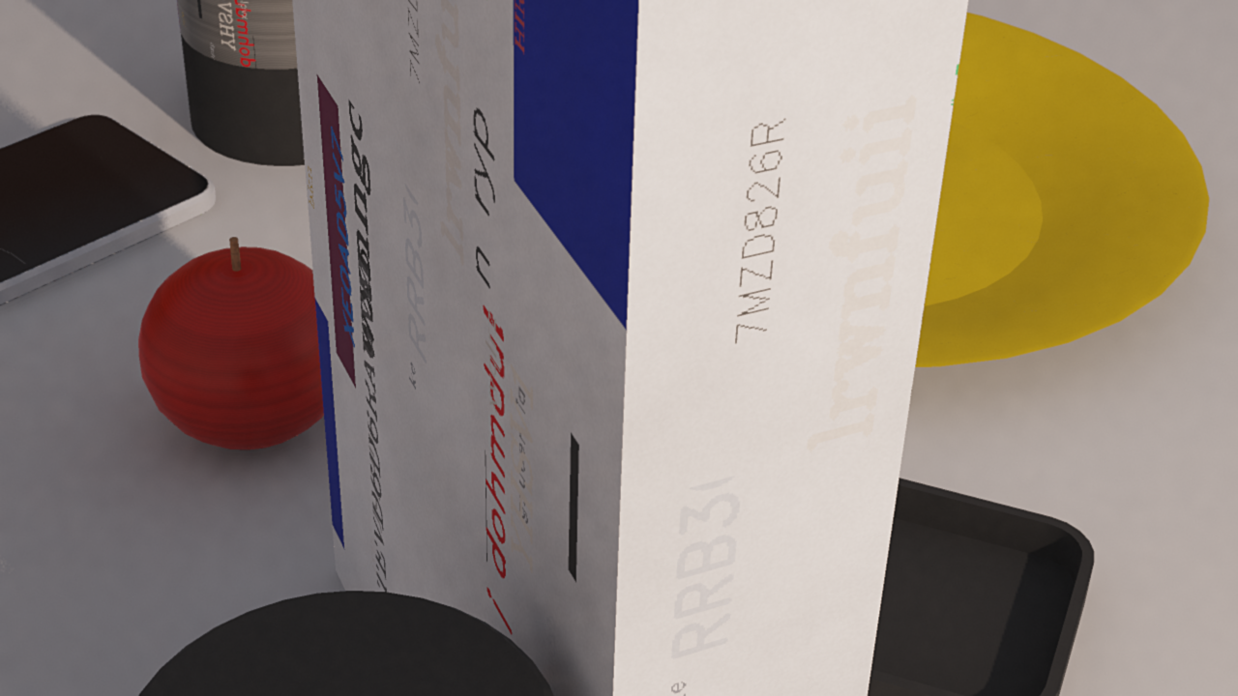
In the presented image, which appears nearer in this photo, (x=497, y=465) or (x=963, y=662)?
(x=497, y=465)

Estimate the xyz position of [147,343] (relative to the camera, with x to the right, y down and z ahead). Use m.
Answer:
(-0.135, -0.001, 0.569)

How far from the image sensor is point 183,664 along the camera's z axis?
351 millimetres

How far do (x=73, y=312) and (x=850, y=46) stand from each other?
422mm

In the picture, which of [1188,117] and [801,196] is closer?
[801,196]

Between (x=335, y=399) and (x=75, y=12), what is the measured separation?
1.259 feet

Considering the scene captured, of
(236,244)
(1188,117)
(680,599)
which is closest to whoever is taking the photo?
(680,599)

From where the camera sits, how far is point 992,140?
0.746 meters

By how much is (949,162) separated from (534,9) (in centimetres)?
45.1

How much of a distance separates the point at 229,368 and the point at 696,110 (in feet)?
1.005

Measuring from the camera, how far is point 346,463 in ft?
1.658

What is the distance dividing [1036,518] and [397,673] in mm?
257

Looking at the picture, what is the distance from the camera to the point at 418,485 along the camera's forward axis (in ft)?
1.442

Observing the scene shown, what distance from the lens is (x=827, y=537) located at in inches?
13.46

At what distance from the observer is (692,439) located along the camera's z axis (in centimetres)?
31.5

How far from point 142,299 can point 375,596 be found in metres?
0.316

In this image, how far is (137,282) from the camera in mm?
662

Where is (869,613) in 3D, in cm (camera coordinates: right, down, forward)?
(4.5, 4.8, 35.9)

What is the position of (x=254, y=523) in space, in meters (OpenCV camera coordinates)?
(-0.104, 0.050, 0.567)

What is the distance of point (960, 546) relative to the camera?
56.3cm

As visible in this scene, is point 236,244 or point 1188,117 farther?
point 1188,117

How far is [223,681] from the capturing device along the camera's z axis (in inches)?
13.70

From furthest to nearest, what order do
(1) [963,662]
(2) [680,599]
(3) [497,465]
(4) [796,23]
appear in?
(1) [963,662], (3) [497,465], (2) [680,599], (4) [796,23]
